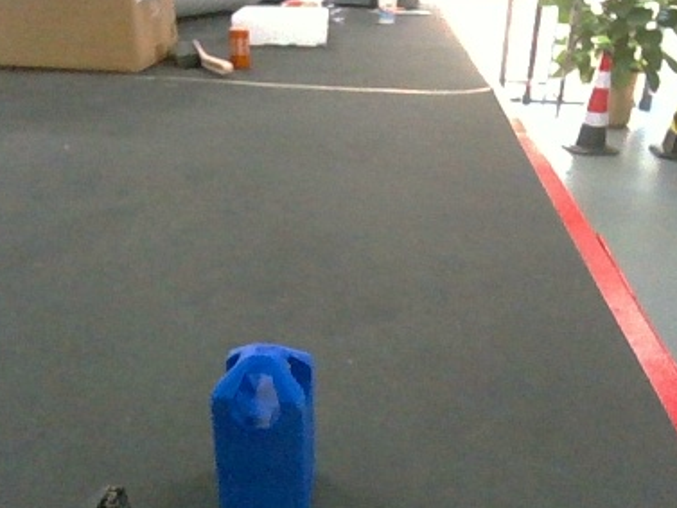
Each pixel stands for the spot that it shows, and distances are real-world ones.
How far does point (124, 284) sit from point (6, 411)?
0.647 feet

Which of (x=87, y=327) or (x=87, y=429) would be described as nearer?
(x=87, y=429)

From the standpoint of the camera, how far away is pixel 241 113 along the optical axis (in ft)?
4.001

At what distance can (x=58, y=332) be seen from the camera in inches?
21.90

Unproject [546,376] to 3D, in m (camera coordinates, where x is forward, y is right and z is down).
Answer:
(0.513, 0.153, 0.090)

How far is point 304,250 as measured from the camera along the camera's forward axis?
2.374 feet

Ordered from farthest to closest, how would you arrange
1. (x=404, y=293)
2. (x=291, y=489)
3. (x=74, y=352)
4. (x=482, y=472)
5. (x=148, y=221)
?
(x=148, y=221), (x=404, y=293), (x=74, y=352), (x=482, y=472), (x=291, y=489)

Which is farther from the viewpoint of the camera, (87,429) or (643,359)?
(643,359)

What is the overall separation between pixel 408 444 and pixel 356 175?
22.19 inches

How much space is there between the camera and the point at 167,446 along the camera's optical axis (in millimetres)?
427

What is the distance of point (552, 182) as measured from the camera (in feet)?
3.074

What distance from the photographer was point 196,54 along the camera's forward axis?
5.254ft

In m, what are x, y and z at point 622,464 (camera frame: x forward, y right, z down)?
(0.419, 0.173, 0.128)

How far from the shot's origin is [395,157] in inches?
40.16

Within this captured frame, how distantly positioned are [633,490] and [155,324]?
14.63 inches

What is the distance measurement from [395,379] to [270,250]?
0.261m

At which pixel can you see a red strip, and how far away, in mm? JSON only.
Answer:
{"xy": [638, 332], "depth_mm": 576}

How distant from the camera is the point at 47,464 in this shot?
413mm
